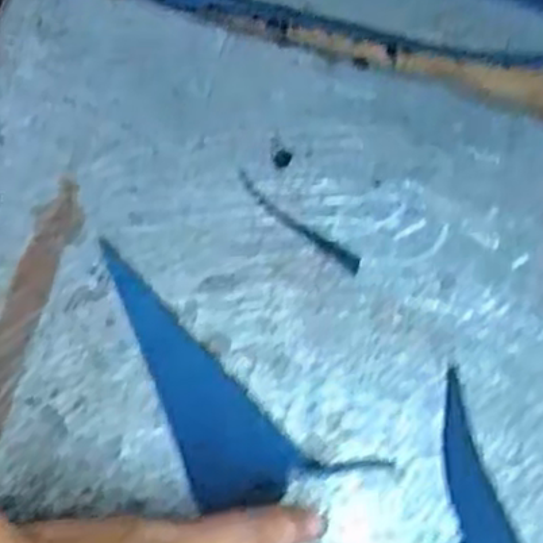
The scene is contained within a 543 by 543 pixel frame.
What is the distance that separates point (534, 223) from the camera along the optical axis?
0.395 meters

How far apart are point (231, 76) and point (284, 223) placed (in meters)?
0.069

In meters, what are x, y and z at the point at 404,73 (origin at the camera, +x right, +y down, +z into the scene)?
(0.058, -0.087, 0.409)

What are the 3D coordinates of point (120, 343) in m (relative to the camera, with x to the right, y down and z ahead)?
(-0.059, 0.028, 0.360)

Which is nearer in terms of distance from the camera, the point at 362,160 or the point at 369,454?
the point at 369,454

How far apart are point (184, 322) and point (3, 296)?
0.235 feet

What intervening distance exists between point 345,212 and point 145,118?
93mm

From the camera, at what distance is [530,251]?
392 mm

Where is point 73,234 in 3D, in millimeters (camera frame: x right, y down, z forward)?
(-80, -15, 370)

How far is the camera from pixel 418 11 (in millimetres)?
414

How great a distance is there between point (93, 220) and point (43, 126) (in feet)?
0.155

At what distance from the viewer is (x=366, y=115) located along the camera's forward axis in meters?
0.400

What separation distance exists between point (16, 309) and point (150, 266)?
0.055 m

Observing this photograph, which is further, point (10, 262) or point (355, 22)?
point (355, 22)

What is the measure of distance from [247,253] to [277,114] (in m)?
0.063

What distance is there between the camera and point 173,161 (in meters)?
0.383

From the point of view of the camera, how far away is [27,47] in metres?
0.389

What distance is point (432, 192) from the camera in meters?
0.396

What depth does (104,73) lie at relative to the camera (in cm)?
39.1

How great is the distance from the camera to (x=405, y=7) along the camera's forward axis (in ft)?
1.358

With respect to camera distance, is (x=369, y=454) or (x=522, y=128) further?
(x=522, y=128)
